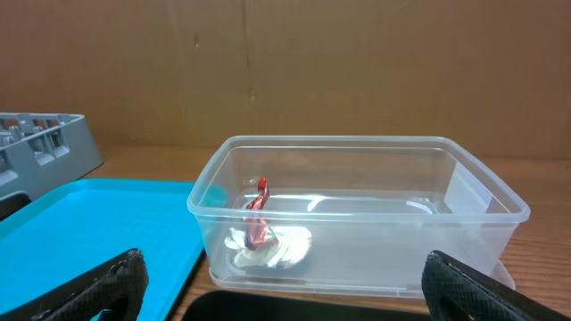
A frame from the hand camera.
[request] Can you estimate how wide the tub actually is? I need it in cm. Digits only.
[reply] 29.0
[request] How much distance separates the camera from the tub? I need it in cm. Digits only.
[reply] 44.2
